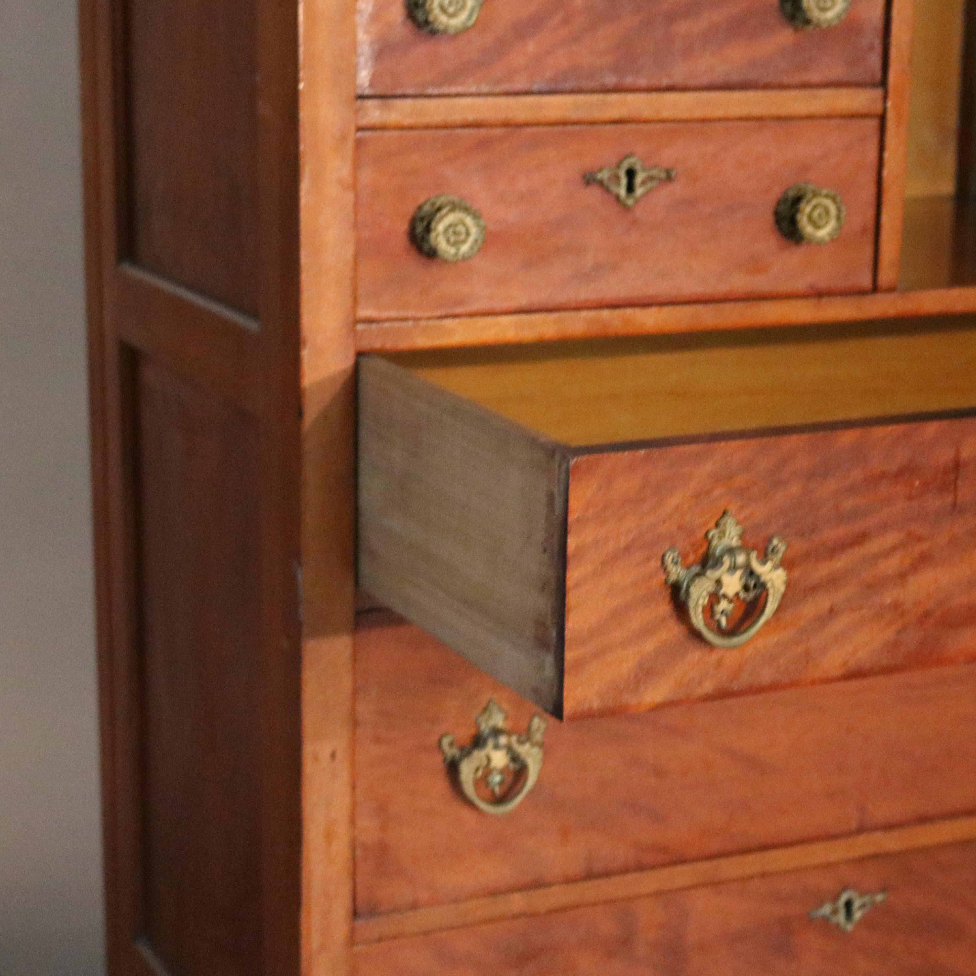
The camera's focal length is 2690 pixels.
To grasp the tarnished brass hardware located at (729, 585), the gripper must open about 0.07 meters.
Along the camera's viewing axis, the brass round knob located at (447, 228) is 1.80 meters out.
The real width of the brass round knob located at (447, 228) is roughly 0.04 meters.
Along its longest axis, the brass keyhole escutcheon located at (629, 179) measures 0.06 meters.
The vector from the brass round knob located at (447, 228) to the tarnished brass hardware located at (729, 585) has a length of 0.35 meters.
